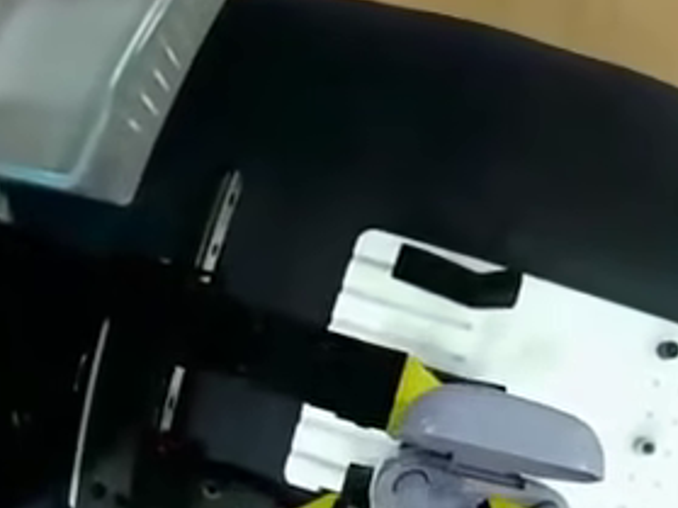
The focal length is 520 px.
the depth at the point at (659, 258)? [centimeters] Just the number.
28.5
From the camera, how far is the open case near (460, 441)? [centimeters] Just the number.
9.6
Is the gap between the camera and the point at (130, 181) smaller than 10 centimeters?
No
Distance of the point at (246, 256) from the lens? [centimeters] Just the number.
32.3
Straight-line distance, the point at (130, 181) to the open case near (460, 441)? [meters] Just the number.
0.310
